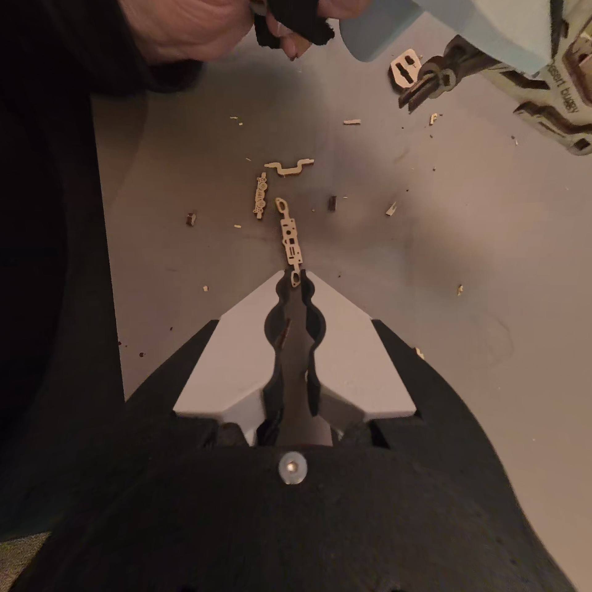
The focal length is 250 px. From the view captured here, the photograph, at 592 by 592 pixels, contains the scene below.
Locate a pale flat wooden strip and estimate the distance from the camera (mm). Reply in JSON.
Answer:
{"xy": [289, 233], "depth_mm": 160}

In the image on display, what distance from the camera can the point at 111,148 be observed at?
17.8 cm

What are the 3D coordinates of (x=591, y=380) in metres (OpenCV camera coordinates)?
(0.164, 0.047, 0.138)

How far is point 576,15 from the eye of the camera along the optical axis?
0.225 ft

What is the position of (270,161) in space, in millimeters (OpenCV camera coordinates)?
(-17, -92, 170)

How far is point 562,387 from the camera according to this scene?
13.8cm

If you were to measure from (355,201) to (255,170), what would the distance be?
0.232 feet

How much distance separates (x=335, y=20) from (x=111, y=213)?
0.656 feet

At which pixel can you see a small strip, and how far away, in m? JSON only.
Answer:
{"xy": [261, 195], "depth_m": 0.162}

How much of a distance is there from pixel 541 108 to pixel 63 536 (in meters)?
0.174

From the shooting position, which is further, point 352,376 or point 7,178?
point 7,178

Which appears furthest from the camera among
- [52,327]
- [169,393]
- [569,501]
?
[52,327]

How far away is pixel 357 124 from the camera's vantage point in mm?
172

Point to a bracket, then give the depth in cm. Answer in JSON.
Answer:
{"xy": [289, 172], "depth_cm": 16.4}

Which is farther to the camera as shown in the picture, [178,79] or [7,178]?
[178,79]

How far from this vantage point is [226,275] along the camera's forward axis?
15.9 centimetres

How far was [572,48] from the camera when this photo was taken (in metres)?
0.075

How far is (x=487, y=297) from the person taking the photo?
5.83 inches

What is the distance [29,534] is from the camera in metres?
0.185

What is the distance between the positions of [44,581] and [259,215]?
15.6 cm
